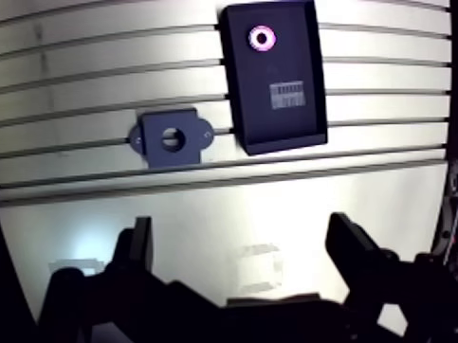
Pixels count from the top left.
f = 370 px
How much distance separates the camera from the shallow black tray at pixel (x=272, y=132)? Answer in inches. Approximately 20.2 in
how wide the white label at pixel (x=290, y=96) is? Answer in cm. Approximately 3.6 cm
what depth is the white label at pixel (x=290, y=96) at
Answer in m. Approximately 0.495 m
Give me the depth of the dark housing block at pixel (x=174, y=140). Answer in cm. Approximately 51.9 cm
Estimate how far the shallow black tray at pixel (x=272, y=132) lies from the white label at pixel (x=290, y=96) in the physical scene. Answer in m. Approximately 0.059 m
